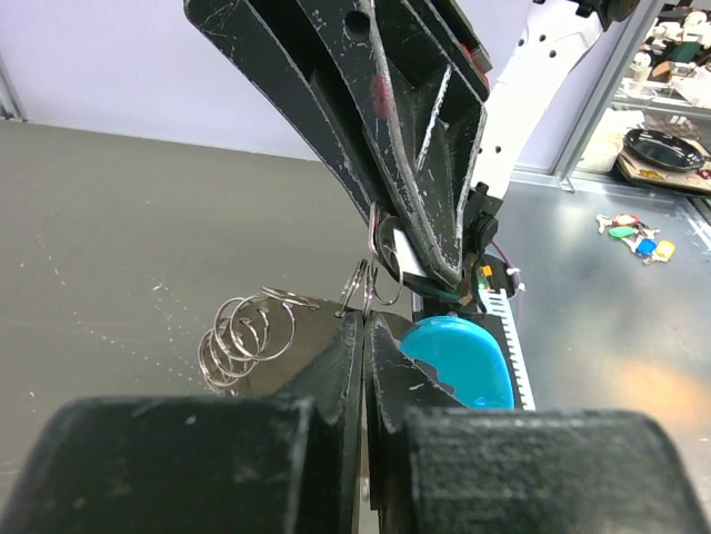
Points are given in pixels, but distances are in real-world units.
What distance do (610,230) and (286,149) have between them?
57.4 centimetres

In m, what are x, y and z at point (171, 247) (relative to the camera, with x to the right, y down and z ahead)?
(-0.249, -0.027, 0.569)

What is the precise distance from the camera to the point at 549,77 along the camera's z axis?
0.43m

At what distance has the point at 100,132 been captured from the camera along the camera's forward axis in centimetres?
74.1

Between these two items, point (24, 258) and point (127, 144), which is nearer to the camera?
point (24, 258)

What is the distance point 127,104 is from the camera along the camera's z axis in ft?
2.50

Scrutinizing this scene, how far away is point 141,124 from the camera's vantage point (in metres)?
0.79

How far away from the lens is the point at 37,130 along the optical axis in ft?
2.37

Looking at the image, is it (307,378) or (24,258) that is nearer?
(307,378)

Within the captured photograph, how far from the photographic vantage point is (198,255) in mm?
565

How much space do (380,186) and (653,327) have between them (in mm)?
587

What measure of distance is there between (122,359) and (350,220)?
0.35 meters

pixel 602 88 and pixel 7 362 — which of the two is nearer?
pixel 7 362

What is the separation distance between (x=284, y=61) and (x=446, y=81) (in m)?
0.06

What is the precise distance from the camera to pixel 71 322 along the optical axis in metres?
0.47

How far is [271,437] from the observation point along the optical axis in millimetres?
32

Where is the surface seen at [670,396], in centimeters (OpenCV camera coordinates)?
(35.8, 14.9, 49.7)
